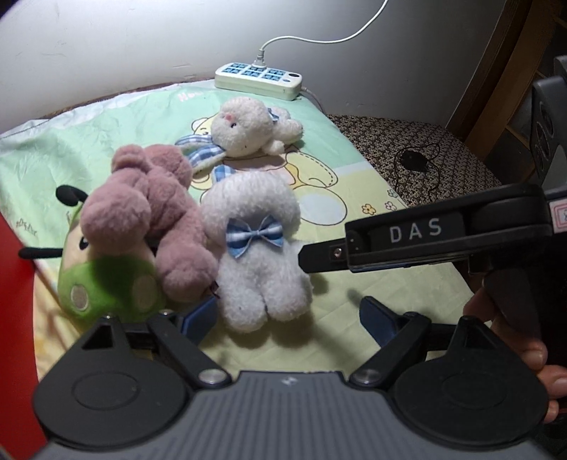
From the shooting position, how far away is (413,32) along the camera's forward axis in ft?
1.90

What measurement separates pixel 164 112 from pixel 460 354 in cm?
44.8

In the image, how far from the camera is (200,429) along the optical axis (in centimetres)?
4.0

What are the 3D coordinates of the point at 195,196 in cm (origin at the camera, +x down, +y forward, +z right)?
(-4.2, 26.5, -10.3)

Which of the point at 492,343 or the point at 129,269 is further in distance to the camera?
the point at 129,269

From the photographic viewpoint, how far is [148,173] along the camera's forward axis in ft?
0.56

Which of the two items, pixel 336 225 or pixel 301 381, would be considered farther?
pixel 336 225

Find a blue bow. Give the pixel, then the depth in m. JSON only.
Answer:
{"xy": [255, 235], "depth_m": 0.186}

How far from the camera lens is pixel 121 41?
0.33 m

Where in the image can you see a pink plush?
(152, 216)

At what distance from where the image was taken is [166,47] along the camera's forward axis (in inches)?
15.41

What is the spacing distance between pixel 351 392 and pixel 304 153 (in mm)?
334

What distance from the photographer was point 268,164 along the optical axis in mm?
322

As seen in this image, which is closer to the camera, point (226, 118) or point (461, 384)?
point (461, 384)

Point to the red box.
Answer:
[14,318]

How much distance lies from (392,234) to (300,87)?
46.6 cm

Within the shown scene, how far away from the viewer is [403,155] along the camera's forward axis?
2.257 feet

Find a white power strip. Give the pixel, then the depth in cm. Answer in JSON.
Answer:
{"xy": [259, 80], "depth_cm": 42.8}

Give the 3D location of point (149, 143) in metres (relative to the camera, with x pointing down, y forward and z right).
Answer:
(-0.125, 0.304, -0.194)

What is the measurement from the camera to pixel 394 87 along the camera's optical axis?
2.473 feet

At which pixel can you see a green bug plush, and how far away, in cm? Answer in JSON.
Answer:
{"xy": [106, 283], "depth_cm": 12.1}

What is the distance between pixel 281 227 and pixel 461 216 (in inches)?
5.29
